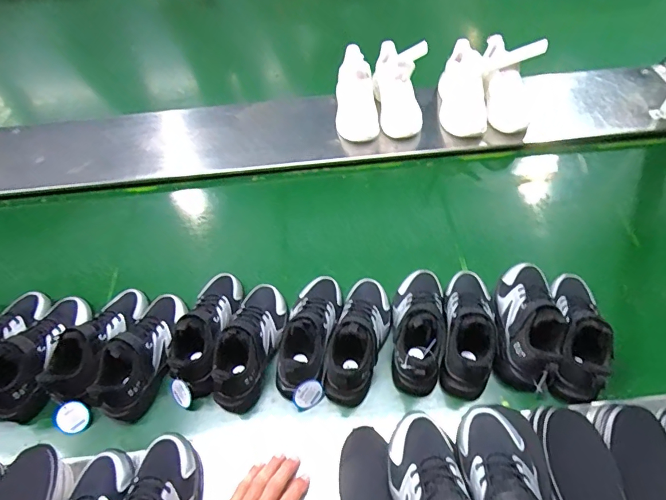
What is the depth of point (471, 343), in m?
0.618
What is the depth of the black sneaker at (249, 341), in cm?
65.7
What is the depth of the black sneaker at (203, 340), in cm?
68.6
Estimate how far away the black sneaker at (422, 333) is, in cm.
67.3
